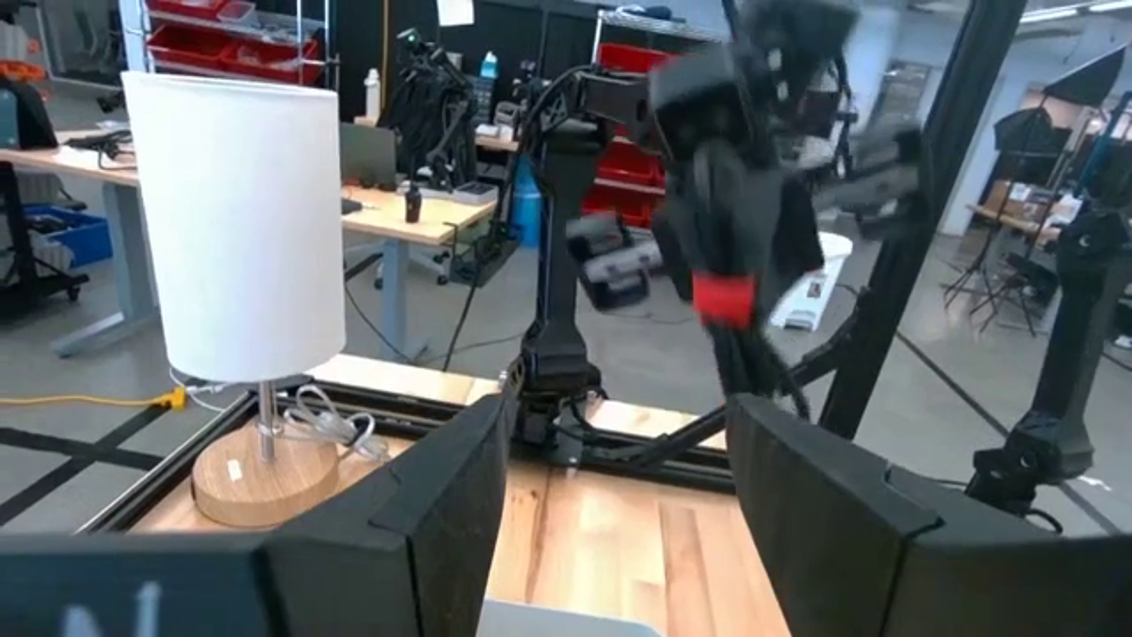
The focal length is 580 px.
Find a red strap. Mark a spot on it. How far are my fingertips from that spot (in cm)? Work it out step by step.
Where the fingertips would meet: at (623, 424), depth ≈ 11.0 cm
Red strap: at (720, 292), depth ≈ 25.7 cm
Ahead = object depth - fingertip depth = 25.7 - 11.0 = 14.7 cm
Right of the fingertips ≈ 5.7 cm
Down from the fingertips ≈ -3.3 cm
Straight-line distance = √(ahead² + right² + down²) = √(14.7² + 5.7² + (-3.3)²) = 16.1 cm
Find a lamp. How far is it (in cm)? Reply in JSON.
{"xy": [234, 138], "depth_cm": 42.8}
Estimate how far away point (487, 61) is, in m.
4.02
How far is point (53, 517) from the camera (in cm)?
153.8
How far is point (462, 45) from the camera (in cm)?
402.1
